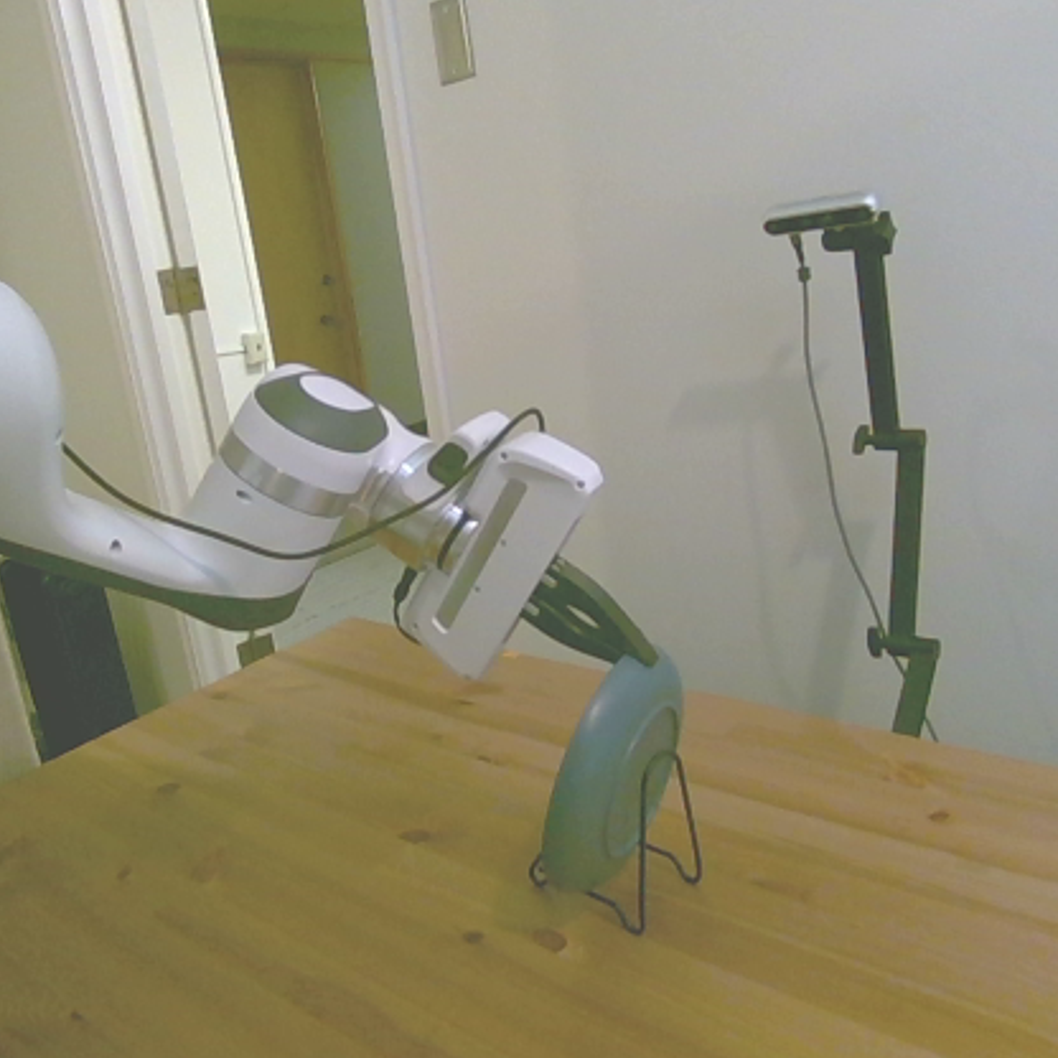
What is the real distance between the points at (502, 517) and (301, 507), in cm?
14.5
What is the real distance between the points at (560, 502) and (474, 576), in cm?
9.4
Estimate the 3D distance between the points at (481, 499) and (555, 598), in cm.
9.0
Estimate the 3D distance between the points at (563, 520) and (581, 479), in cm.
3.3
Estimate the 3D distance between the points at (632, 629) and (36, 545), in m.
0.393
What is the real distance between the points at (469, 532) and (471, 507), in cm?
2.4
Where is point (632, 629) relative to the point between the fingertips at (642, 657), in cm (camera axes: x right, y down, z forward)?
-0.7, -2.0, 0.0
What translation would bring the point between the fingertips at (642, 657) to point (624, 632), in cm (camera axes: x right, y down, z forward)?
-1.4, -1.9, -0.9
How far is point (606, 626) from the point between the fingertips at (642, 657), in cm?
3.6
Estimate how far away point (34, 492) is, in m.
0.531
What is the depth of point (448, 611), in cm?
75.5
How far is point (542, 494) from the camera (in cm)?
68.9
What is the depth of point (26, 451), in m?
0.509
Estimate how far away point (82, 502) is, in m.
0.606
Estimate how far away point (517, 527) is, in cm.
70.5
